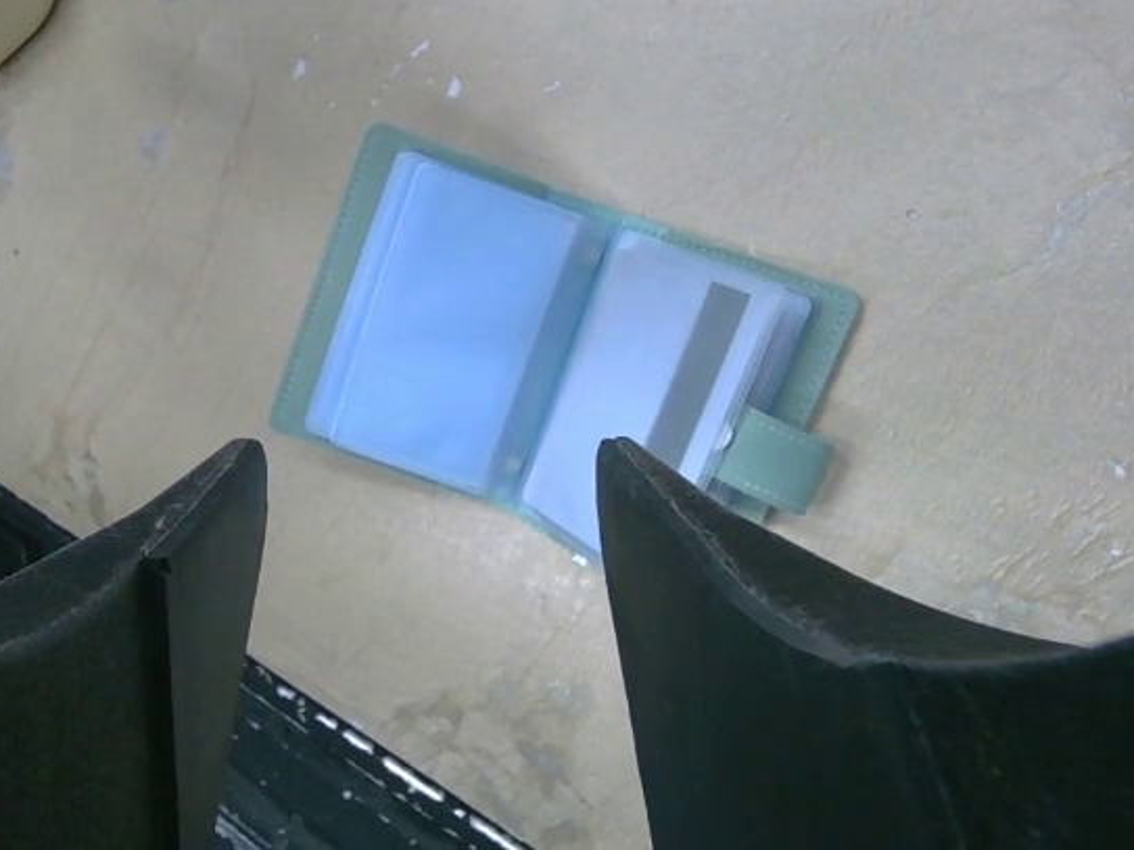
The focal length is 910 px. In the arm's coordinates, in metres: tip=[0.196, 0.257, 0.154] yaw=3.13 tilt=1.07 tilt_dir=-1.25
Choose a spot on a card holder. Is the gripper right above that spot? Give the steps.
Card holder: pixel (529, 326)
Spot straight below the gripper: (681, 449)
Gap right in the image ≈ -0.041 m
Gap up in the image ≈ 0.039 m
Image right, in the arm's axes = (cos(yaw), sin(yaw)) = (cos(3.13), sin(3.13)) = (-1.000, 0.012)
Image up, in the arm's axes = (-sin(yaw), cos(yaw)) = (-0.012, -1.000)
Move = gap right * image right + gap up * image up = -0.041 * (-1.000, 0.012) + 0.039 * (-0.012, -1.000) = (0.041, -0.039) m
Target = tip + move = (0.196, 0.257) + (0.041, -0.039) = (0.237, 0.218) m
Length of the move = sqrt(0.041^2 + (-0.039)^2) = 0.057 m
Lined up (within 0.02 m)? 0.057 >= 0.02, so no
